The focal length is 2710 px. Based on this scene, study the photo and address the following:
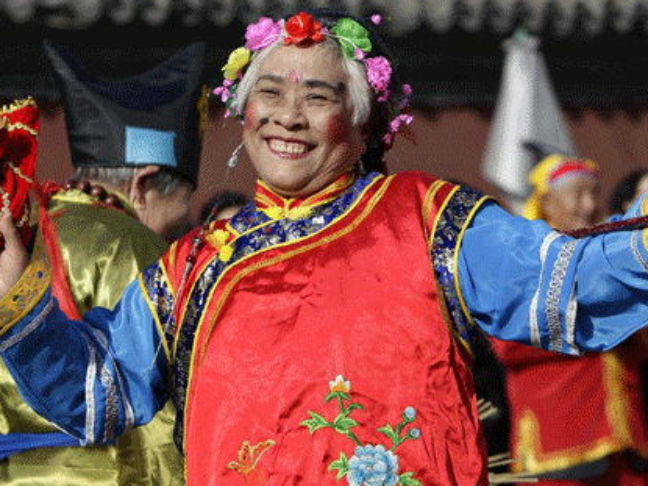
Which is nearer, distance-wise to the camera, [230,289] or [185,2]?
[230,289]

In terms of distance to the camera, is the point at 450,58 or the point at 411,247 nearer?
the point at 411,247

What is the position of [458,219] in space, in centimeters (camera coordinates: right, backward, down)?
(26, -531, -5)

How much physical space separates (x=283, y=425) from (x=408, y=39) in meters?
14.3

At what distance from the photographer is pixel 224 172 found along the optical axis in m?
6.85

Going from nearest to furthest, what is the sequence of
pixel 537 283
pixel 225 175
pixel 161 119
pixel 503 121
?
pixel 537 283, pixel 225 175, pixel 161 119, pixel 503 121

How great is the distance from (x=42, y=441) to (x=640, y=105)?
1403 cm

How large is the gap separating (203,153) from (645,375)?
13.0 feet

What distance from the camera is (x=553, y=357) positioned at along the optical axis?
1060cm

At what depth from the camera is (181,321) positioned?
5.63 metres

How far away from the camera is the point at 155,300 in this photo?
19.0ft

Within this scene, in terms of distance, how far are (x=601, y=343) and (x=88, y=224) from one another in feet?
8.01

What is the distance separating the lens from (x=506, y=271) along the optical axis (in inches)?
203

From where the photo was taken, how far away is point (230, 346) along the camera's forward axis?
5.36 metres

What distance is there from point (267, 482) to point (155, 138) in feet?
10.4

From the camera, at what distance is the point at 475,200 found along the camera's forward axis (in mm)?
5371

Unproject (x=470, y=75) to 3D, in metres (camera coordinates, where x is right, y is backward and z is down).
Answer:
(1.07, -19.81, -1.22)

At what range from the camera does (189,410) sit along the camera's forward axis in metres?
5.51

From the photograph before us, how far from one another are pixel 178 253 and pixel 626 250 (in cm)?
131

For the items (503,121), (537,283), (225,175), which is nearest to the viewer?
(537,283)

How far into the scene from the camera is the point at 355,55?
579 centimetres

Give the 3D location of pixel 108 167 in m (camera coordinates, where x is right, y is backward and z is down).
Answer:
(-0.65, -8.14, -0.22)

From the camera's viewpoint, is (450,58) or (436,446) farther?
(450,58)
